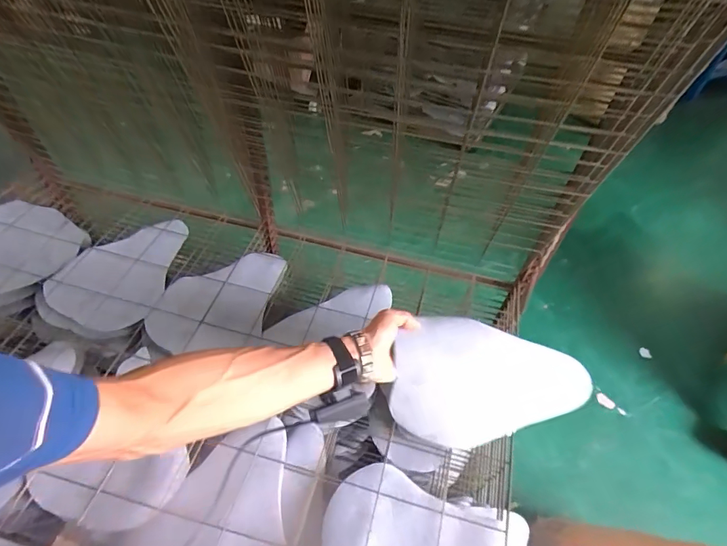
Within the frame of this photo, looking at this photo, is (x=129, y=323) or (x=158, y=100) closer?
(x=158, y=100)

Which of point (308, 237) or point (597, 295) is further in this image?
point (597, 295)

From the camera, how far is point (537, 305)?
182.6cm

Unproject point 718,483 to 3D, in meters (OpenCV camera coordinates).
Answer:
(1.218, 0.723, 1.442)

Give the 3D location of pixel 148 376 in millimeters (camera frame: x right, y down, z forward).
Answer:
(-177, 85, 347)

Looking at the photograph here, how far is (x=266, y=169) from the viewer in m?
0.848

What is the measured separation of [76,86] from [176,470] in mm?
690

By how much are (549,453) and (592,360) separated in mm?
459

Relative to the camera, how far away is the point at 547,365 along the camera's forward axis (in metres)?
0.652

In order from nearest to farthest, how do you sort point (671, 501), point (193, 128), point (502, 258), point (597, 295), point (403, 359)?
point (403, 359) → point (193, 128) → point (502, 258) → point (671, 501) → point (597, 295)

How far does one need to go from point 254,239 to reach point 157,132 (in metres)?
0.324

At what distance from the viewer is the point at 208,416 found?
1.258 feet

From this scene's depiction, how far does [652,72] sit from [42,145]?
48.53 inches

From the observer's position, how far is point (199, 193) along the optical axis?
1008 millimetres

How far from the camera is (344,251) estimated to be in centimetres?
101.7

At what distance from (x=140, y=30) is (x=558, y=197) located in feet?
2.238

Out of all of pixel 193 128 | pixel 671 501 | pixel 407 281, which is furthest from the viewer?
pixel 671 501

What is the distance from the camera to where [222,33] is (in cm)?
54.5

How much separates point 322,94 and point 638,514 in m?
1.769

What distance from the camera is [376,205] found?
870 millimetres

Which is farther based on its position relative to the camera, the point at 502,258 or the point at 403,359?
the point at 502,258

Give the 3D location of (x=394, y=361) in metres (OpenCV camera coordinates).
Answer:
(0.043, 0.122, 0.584)

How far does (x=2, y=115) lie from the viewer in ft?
3.058
